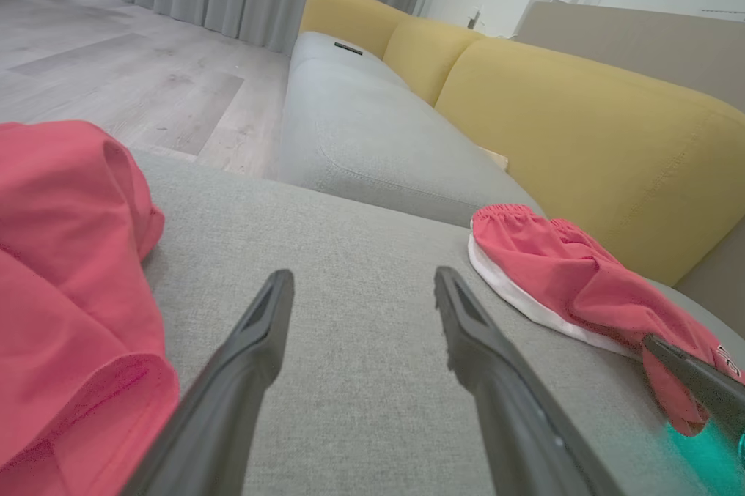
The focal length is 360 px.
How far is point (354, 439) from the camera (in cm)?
18.0
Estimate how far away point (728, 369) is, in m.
0.27
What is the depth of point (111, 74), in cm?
149.4
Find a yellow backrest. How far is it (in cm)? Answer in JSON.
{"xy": [640, 157], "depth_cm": 68.3}
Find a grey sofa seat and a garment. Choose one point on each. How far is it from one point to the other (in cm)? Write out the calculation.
Grey sofa seat: at (372, 150), depth ≈ 67.0 cm
Garment: at (545, 266), depth ≈ 31.2 cm
Gap in the image plane ≈ 24.4 cm
Depth gap = 67.0 - 31.2 = 35.8 cm
Straight-line distance = √(gap in the image plane² + depth gap²) = √(24.4² + 35.8²) = 43.3 cm
